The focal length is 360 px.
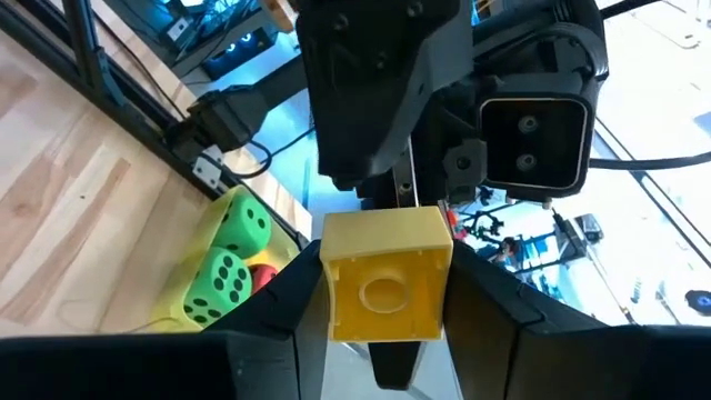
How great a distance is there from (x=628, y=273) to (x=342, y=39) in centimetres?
450.5

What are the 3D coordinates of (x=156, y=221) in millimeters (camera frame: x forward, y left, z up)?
(505, 277, -32)

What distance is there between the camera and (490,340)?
69 millimetres

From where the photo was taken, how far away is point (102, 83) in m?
0.46

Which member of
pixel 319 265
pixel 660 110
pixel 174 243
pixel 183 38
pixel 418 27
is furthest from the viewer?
pixel 660 110

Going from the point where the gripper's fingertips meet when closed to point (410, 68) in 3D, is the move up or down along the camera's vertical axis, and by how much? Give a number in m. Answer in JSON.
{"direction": "up", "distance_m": 0.056}

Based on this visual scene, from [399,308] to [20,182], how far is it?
0.46 metres

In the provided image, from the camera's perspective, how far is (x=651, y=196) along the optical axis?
11.228ft

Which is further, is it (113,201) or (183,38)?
(183,38)

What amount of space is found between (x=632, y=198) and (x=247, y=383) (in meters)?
4.57

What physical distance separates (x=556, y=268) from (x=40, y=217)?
4.46 meters

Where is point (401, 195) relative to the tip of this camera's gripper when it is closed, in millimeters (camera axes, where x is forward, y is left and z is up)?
(58, -11, 20)

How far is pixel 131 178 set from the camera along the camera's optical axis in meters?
0.49

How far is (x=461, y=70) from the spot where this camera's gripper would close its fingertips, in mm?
69

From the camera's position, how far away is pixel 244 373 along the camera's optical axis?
0.04 meters

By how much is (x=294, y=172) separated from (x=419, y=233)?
293.0 centimetres

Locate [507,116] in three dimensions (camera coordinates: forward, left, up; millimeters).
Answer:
(166, -70, 38)

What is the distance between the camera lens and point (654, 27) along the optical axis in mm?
2987

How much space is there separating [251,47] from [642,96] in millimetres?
3123

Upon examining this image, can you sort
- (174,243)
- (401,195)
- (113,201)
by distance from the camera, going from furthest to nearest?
(174,243) → (113,201) → (401,195)

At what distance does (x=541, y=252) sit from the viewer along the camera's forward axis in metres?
4.03

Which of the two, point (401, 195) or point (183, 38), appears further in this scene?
point (183, 38)

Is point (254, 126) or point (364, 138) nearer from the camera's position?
point (364, 138)

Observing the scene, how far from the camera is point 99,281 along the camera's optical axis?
0.41 m

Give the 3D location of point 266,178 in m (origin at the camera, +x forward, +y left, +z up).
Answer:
(0.806, 0.195, 0.045)

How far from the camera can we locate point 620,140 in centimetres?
301.9

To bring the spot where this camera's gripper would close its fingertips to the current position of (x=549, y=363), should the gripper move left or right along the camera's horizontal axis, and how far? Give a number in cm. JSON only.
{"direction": "right", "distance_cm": 1.8}
